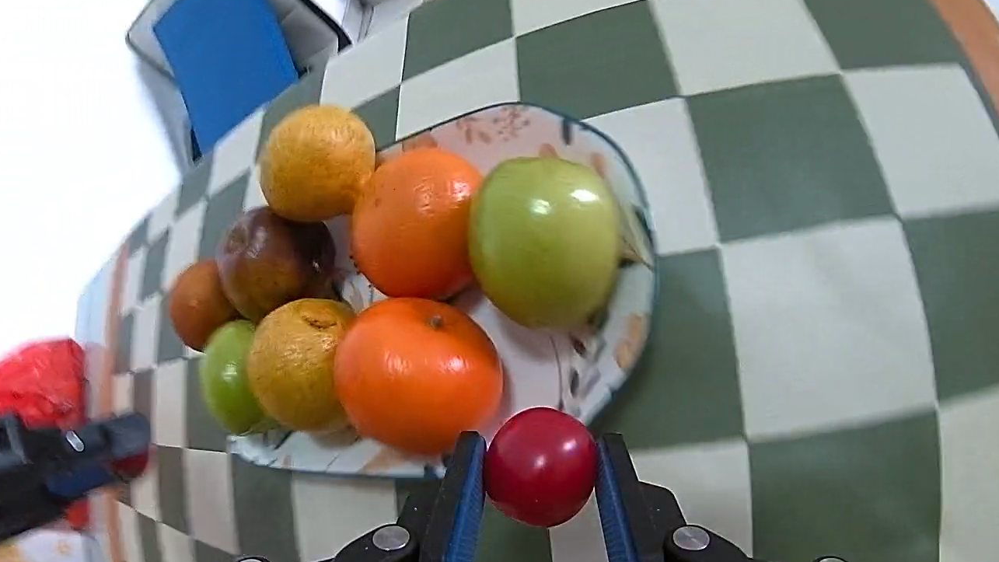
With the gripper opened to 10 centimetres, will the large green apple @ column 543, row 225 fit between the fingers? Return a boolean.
True
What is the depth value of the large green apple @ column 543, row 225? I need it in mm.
148 millimetres
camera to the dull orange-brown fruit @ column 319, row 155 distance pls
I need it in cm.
18.4 centimetres
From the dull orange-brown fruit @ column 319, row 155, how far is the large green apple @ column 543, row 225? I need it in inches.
4.4 inches
